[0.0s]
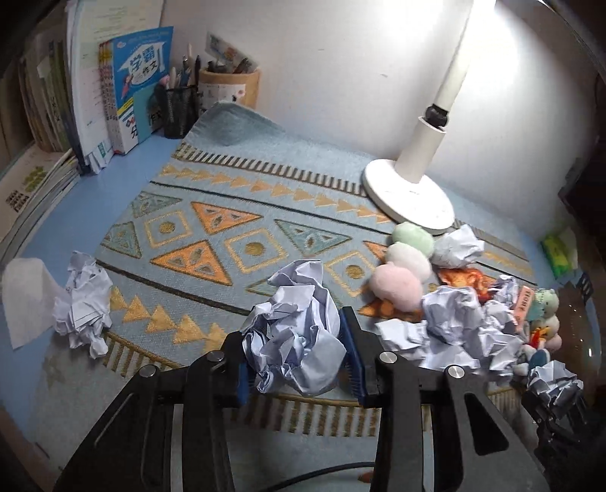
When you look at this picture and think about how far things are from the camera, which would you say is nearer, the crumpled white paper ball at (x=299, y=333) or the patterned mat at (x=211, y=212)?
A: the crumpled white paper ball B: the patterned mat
A
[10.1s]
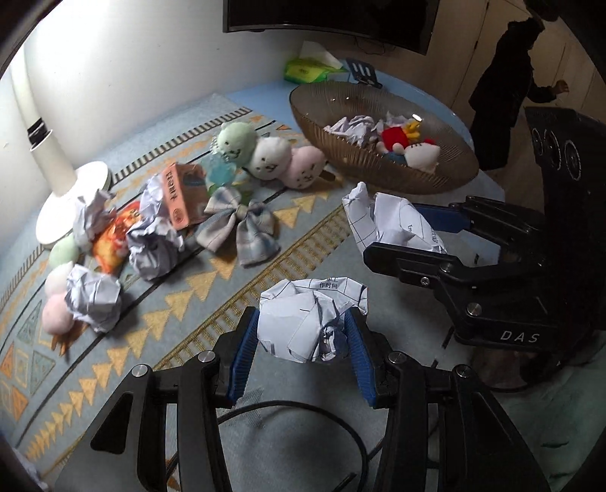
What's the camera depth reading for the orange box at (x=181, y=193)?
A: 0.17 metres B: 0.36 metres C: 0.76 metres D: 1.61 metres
A
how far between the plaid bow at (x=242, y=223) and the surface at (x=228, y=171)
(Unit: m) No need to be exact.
0.05 metres.
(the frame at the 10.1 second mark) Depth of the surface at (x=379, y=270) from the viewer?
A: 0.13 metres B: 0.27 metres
A
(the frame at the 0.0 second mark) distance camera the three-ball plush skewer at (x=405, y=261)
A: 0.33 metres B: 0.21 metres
B
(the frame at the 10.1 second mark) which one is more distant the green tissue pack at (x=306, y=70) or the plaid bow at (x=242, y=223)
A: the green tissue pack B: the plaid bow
A
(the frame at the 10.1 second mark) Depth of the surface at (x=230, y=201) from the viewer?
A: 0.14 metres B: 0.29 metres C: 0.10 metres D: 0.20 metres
D
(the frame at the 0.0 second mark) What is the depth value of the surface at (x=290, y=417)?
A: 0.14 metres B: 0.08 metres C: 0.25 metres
A
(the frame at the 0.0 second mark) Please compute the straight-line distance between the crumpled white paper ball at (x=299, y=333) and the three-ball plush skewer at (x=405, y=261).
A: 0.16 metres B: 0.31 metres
A
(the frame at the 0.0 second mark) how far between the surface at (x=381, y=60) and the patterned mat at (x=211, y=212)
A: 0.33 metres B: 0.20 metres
A
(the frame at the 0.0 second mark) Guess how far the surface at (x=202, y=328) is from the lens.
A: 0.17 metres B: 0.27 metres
A
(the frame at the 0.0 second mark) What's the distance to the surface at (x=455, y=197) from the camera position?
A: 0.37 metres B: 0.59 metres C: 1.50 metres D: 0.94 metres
A
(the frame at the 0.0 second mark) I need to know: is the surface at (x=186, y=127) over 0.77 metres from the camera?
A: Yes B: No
B
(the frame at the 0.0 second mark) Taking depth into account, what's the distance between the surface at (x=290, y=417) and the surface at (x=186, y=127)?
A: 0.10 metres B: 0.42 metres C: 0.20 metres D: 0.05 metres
B
